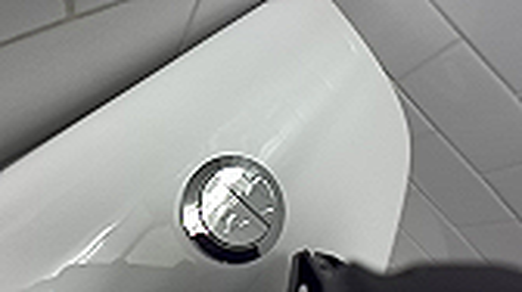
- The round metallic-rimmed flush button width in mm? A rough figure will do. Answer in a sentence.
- The round metallic-rimmed flush button measures 60 mm across.
